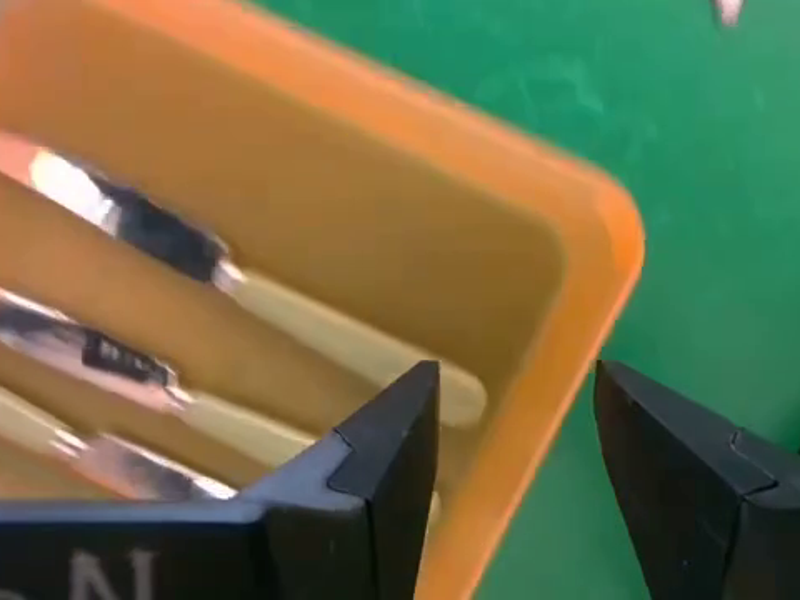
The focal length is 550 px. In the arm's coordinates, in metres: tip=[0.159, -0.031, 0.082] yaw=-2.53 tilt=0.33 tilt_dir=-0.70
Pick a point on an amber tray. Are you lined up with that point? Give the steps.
Amber tray: at (590, 234)
Going straight down, the gripper lands at: (529, 343)
Offset right in the image: about 0.021 m
Offset up in the image: about 0.039 m
Image right, in the arm's axes = (cos(yaw), sin(yaw)) = (cos(-2.53), sin(-2.53)) = (-0.819, -0.574)
Image up, in the arm's axes = (-sin(yaw), cos(yaw)) = (0.574, -0.819)
Move = offset right * image right + offset up * image up = 0.021 * (-0.819, -0.574) + 0.039 * (0.574, -0.819) = (0.005, -0.044) m
Target = tip + move = (0.159, -0.031) + (0.005, -0.044) = (0.164, -0.075) m
Distance to move = sqrt(0.005^2 + (-0.044)^2) = 0.044 m
Lined up (within 0.02 m)? 0.044 >= 0.02, so no
